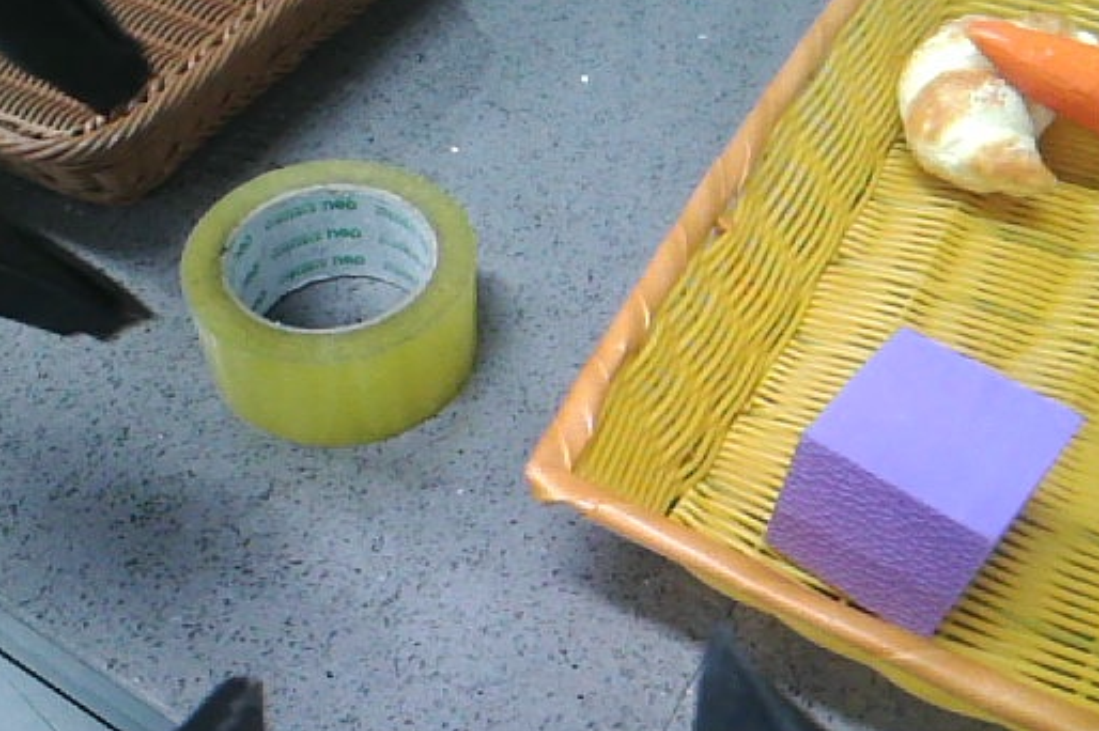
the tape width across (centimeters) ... 10.4
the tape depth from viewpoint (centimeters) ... 43.0
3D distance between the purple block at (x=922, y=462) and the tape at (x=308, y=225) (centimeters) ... 25.1
